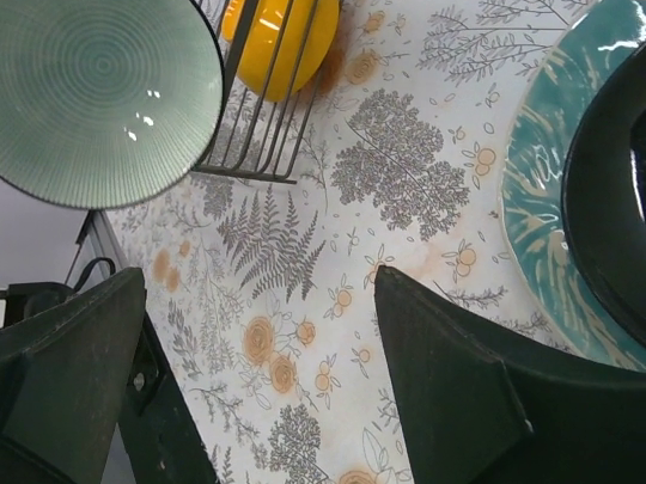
> To slide the black plate at pixel (604, 175) to the horizontal centre of the photo, which way should it move, left or right?
Left
> Cutting the print down the middle and keeping only the left piece, would you still have most of the black plate at pixel (604, 175)?
No
